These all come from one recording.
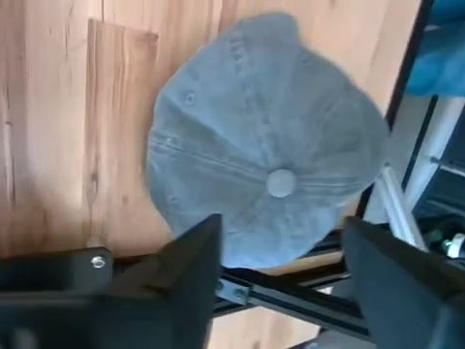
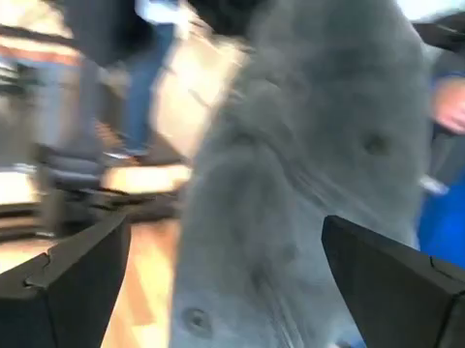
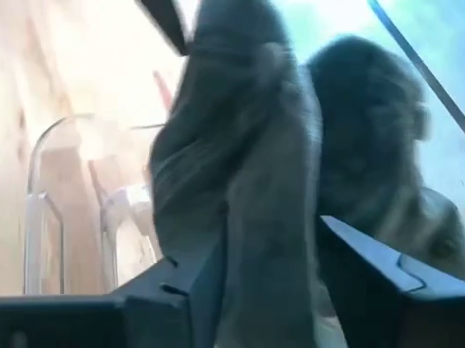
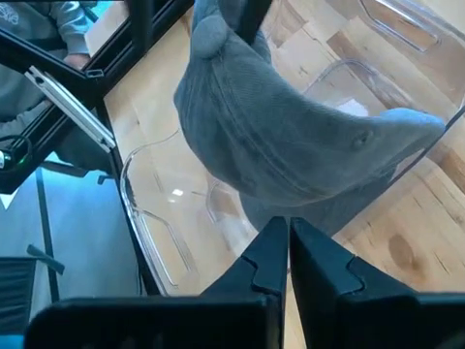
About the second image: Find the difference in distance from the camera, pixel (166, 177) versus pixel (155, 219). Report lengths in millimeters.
about 137 mm
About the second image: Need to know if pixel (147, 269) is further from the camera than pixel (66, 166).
yes
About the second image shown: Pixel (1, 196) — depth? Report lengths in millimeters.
about 541 mm
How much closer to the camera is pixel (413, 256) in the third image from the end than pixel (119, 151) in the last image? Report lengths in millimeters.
415 mm
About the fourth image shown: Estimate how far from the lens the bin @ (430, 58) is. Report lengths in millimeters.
about 268 mm
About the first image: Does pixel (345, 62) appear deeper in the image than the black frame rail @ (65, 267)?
yes
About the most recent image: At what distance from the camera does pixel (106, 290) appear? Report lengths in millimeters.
about 1732 mm
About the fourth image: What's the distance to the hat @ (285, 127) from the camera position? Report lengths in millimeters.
about 120 mm
